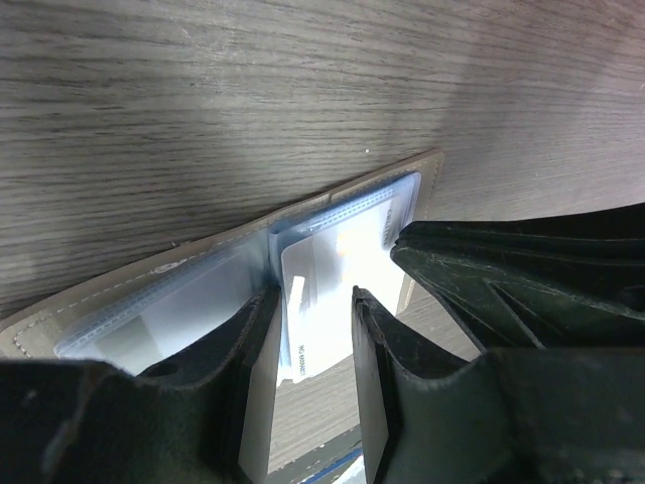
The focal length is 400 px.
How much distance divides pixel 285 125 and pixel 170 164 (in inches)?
1.34

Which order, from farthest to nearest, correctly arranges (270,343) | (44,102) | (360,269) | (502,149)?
(502,149), (360,269), (270,343), (44,102)

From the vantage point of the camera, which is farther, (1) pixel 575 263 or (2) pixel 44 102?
(1) pixel 575 263

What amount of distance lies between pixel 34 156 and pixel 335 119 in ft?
0.258

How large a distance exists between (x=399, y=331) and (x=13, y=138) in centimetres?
9.3

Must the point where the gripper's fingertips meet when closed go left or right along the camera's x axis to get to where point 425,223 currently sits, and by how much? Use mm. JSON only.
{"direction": "right", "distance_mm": 44}

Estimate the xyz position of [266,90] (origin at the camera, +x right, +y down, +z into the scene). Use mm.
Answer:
(-15, -41, 104)

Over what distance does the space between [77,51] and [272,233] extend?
7.2cm

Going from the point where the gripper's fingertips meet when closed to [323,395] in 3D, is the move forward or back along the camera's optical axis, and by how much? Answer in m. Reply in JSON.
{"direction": "forward", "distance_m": 0.101}

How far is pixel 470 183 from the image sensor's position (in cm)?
19.3

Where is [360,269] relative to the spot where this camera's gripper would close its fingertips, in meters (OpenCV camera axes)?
(0.019, -0.008, 0.017)

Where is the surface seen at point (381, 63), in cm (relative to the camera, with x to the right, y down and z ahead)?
(1.8, -5.5, 12.0)

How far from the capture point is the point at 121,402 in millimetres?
38

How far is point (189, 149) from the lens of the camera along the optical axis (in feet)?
0.333

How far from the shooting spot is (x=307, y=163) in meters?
0.127

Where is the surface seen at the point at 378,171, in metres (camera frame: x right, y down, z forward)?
(0.021, -0.027, 0.148)

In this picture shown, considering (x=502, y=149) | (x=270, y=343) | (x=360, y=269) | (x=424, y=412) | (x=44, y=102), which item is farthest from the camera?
(x=502, y=149)

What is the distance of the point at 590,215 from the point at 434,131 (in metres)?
0.063

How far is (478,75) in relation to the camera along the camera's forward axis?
0.149 meters

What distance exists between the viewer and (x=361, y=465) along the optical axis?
0.411 metres

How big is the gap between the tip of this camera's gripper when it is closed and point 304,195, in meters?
0.038

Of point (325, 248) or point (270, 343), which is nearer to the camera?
point (270, 343)

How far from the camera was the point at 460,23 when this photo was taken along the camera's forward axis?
0.421 feet

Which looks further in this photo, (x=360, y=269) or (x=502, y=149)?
(x=502, y=149)

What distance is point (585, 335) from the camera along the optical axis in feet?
0.445

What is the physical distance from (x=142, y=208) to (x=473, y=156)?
0.467 ft

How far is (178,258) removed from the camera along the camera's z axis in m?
0.120
